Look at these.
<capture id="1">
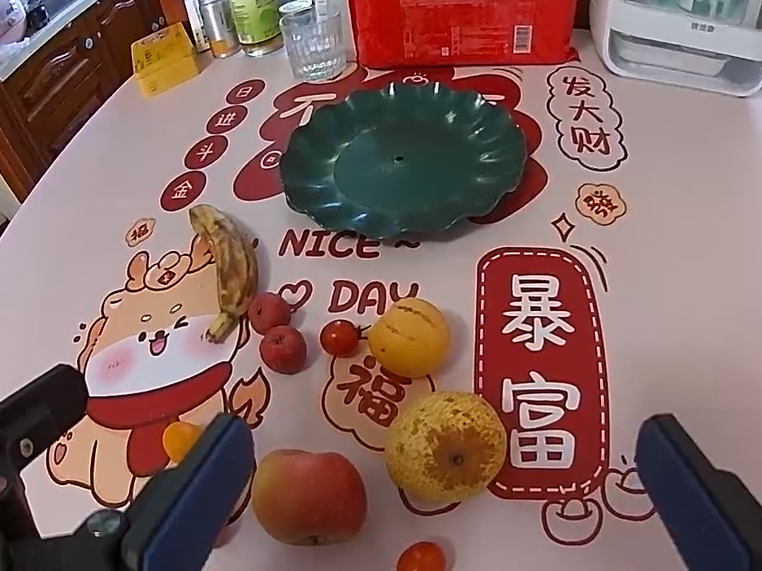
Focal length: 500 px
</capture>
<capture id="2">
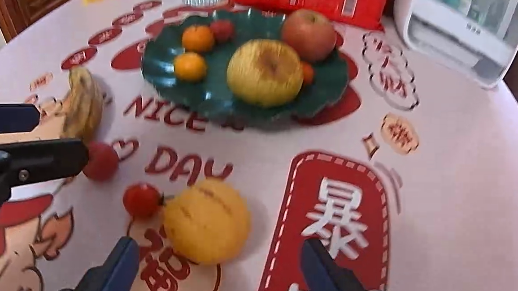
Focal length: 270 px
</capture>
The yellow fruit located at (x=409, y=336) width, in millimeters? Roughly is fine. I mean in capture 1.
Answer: The yellow fruit located at (x=409, y=336) is roughly 54 millimetres across.
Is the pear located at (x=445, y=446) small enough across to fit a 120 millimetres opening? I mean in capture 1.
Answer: yep
